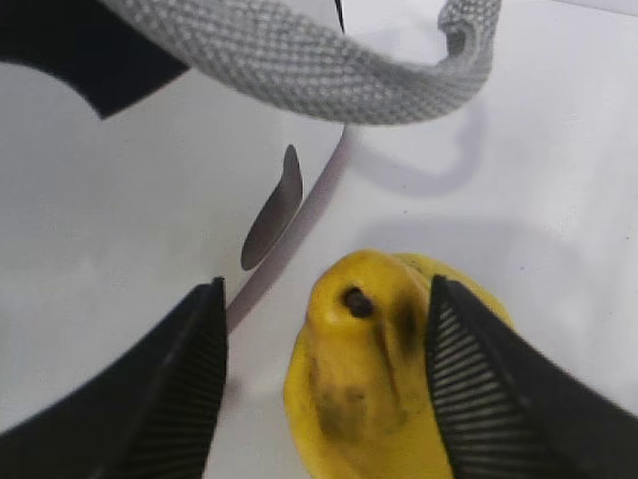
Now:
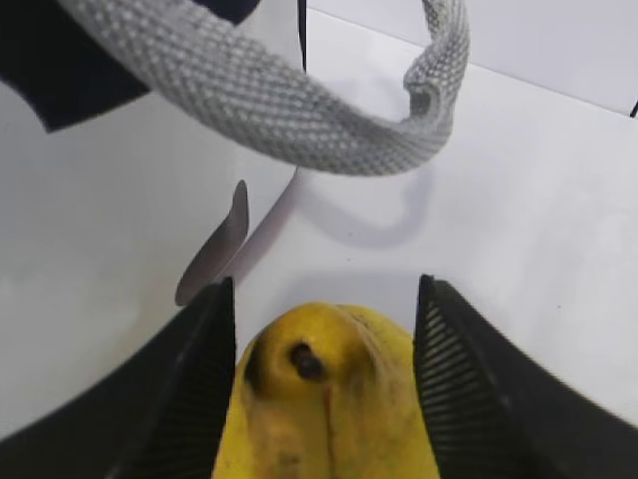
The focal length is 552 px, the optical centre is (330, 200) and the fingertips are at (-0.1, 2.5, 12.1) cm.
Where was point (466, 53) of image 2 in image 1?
out of view
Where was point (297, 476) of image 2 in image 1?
[365, 411]
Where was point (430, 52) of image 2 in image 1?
out of view
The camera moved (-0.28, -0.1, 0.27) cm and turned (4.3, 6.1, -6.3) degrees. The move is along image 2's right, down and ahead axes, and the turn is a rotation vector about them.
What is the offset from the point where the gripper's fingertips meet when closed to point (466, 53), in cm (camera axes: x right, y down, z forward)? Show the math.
Same point in image 1: out of view, so can't triangulate
Estimated depth ~ 13.7 cm
Right of the camera = (x - centre x) * depth / focal length = (466 - 330) * 13.7 / 552 = 3.4 cm
Down from the camera = (y - centre y) * depth / focal length = (53 - 200) * 13.7 / 552 = -3.6 cm
From the fingertips = (right, down, depth) - fingertips = (3.4, -3.6, 13.7) - (-0.1, 2.5, 12.1) = (3.5, -6.1, 1.6) cm
If I closed now, would that point be between the fingertips? no
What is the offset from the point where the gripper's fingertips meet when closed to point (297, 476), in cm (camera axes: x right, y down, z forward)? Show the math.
Same point in image 1: (365, 411)
Lens distortion: small, but the point shifts too little to triangulate reliably
Estimated depth ~ 12.2 cm
Right of the camera = (x - centre x) * depth / focal length = (297 - 330) * 12.2 / 552 = -0.7 cm
Down from the camera = (y - centre y) * depth / focal length = (476 - 200) * 12.2 / 552 = 6.1 cm
From the fingertips = (right, down, depth) - fingertips = (-0.7, 6.1, 12.2) - (-0.1, 2.5, 12.1) = (-0.6, 3.6, 0.1) cm
If I closed now, would that point be between the fingertips? no
